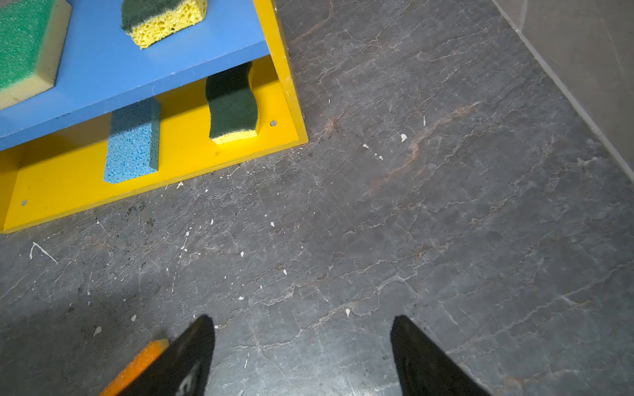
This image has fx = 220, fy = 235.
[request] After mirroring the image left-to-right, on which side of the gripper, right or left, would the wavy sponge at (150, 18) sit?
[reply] right
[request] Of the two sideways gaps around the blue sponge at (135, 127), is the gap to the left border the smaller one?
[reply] yes
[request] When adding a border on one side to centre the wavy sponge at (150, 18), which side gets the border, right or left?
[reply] left
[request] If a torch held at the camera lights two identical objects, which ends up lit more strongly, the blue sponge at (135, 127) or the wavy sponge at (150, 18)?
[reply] the wavy sponge
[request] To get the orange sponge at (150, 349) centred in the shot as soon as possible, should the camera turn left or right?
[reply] left
